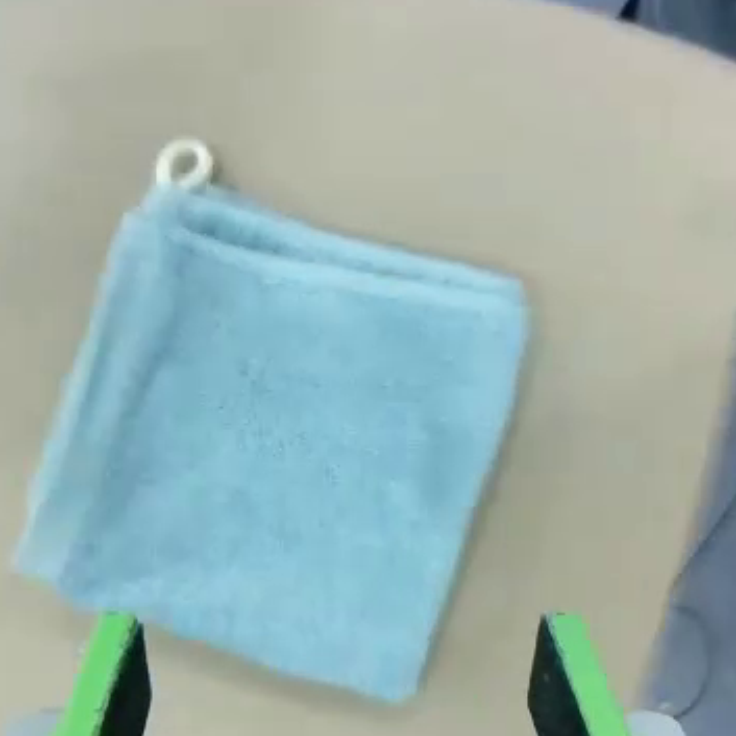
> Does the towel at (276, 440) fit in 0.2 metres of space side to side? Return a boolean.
True
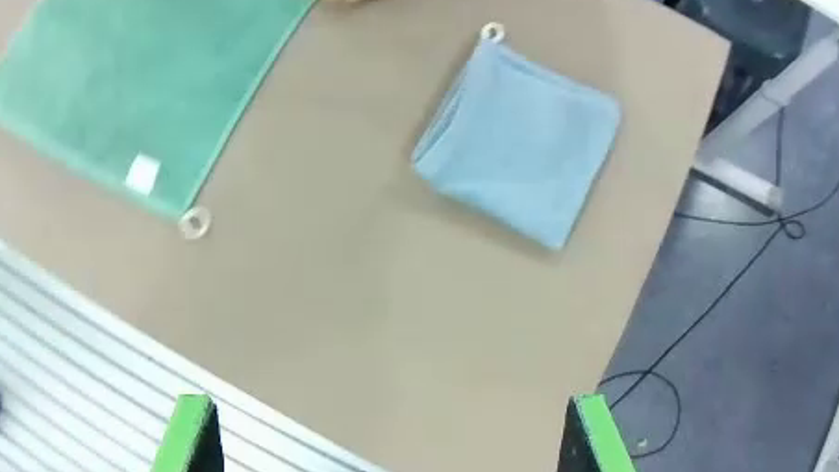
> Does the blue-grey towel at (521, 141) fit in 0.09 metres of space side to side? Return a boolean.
False
